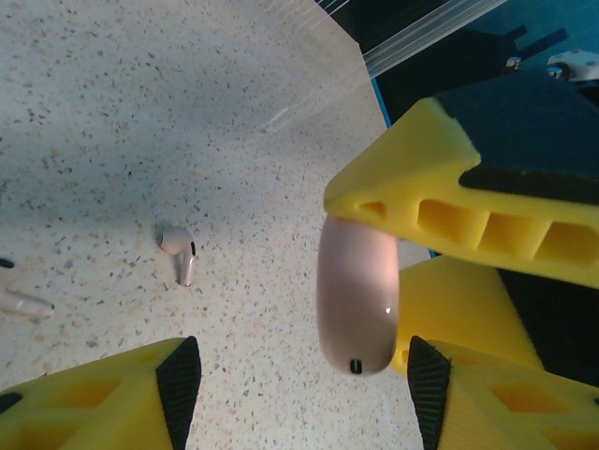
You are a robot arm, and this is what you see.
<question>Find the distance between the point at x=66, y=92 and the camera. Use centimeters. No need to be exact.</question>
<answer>The point at x=66, y=92 sits about 18 cm away.</answer>
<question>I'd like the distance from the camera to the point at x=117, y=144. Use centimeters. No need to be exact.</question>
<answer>19 cm, roughly.</answer>
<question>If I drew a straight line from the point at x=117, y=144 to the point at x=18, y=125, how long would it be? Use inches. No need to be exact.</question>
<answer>My estimate is 2 in.</answer>
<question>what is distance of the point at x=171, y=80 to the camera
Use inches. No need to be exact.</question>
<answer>Approximately 10 in.</answer>
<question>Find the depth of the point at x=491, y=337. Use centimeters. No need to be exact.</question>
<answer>About 11 cm from the camera.</answer>
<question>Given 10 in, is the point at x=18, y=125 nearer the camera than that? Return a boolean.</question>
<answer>true</answer>
